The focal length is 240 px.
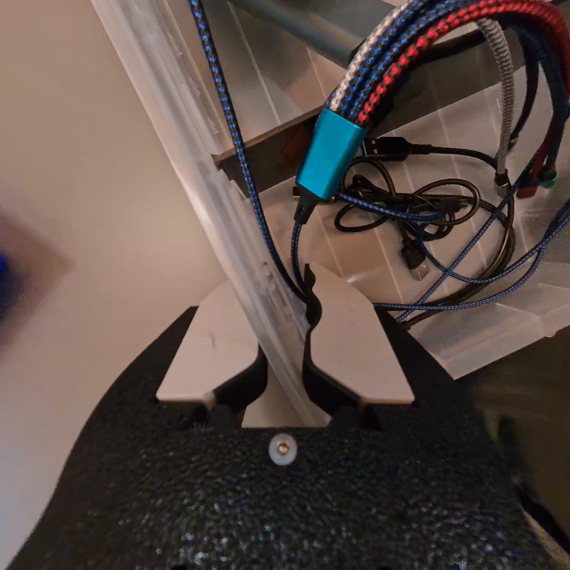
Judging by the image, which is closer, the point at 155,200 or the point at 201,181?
the point at 201,181

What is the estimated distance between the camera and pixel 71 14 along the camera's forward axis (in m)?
0.14

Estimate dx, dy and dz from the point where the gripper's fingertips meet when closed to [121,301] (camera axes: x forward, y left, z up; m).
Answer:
(0.022, 0.112, -0.022)

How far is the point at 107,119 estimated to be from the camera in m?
0.15

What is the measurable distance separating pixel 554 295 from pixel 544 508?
153 millimetres

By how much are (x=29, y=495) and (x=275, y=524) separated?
26.4cm

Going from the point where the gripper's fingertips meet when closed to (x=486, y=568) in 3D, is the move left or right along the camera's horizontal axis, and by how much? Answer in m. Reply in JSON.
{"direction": "right", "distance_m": 0.031}

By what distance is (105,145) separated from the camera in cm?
14.9

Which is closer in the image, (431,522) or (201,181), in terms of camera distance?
(431,522)

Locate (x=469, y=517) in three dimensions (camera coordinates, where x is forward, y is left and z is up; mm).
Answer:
(41, -31, -39)

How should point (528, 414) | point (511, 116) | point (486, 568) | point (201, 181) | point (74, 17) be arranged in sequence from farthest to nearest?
point (528, 414) > point (74, 17) > point (511, 116) > point (201, 181) > point (486, 568)

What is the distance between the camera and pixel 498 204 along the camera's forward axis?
6.90 inches

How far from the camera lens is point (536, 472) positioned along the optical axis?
0.18 meters

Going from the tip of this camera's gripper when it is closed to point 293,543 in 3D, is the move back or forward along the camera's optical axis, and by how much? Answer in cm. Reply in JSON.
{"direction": "back", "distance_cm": 10.5}

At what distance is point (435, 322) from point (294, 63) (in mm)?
207

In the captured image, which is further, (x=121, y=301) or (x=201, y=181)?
(x=121, y=301)

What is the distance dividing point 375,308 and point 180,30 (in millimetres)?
193

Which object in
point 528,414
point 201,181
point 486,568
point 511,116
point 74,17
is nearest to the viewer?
point 486,568

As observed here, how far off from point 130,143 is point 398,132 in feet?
0.57

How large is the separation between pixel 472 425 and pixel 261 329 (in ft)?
0.20

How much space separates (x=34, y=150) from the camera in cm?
14.6

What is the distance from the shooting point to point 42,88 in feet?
0.46

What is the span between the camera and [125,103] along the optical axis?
147 millimetres

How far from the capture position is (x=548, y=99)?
159 millimetres

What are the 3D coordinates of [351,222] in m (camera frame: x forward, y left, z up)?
(0.170, -0.047, 0.044)

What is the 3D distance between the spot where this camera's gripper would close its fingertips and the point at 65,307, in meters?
0.15

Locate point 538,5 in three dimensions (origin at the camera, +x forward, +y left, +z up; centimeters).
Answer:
(6.8, -7.2, 8.0)
